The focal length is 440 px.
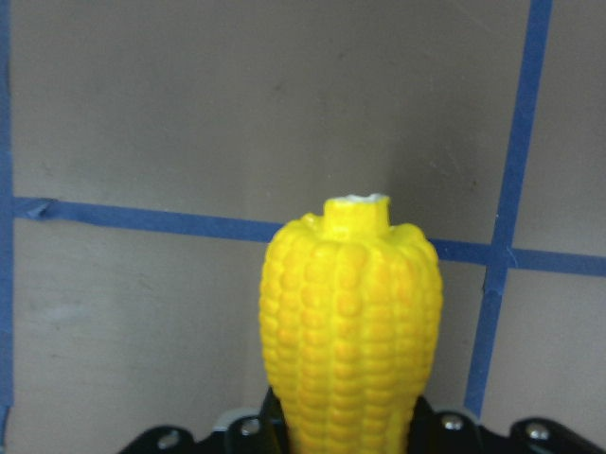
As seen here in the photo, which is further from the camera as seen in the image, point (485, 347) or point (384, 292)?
point (485, 347)

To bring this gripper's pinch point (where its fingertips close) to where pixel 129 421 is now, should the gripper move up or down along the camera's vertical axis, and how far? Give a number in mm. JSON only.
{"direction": "down", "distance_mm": 41}

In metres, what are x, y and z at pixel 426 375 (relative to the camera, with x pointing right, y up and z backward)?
(0.034, -0.041, -0.123)

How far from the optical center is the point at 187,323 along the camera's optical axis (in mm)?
216

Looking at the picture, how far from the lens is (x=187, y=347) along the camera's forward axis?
0.22 metres

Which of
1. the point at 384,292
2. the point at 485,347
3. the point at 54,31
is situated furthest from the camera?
the point at 485,347

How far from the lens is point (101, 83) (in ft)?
0.64

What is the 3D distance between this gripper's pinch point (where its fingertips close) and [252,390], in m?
0.08

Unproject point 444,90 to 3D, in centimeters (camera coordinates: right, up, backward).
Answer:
(6.4, 6.3, -20.0)

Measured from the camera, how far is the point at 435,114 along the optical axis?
0.20 meters

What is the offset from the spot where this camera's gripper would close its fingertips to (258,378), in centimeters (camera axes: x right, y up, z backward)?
(-3.5, -1.8, -6.1)

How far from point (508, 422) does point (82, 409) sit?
219 mm

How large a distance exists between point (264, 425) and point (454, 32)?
7.04 inches

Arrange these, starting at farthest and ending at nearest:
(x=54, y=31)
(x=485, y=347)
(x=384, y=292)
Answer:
1. (x=485, y=347)
2. (x=54, y=31)
3. (x=384, y=292)

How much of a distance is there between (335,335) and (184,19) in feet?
0.52

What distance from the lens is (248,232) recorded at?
209mm

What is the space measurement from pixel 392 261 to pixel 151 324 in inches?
5.85

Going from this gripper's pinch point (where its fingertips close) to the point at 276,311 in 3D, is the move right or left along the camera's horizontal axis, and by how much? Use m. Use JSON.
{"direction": "left", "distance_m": 0.020}

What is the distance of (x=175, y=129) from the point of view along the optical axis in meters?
0.20

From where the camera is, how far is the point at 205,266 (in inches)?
8.31

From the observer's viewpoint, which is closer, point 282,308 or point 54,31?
point 282,308

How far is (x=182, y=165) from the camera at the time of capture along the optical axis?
203mm

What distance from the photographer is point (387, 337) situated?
109 millimetres

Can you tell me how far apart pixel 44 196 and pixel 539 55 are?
0.775 ft

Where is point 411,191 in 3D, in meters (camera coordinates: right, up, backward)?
(0.051, 0.017, -0.208)

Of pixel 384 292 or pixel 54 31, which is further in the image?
pixel 54 31

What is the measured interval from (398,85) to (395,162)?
0.113 feet
